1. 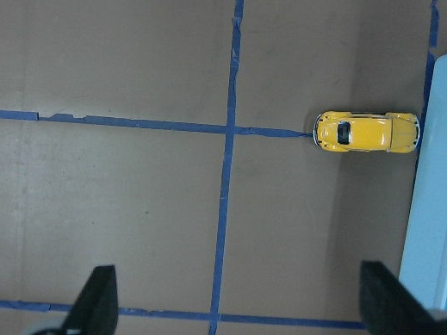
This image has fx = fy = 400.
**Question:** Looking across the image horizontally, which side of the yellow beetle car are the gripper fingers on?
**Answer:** left

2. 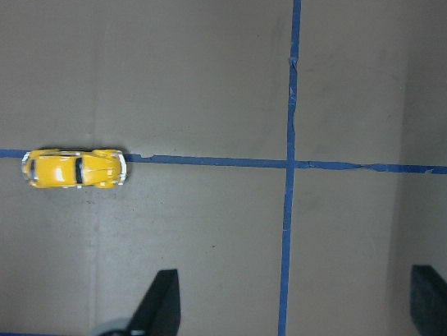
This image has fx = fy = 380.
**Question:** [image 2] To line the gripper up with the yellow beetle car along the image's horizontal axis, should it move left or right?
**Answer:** left

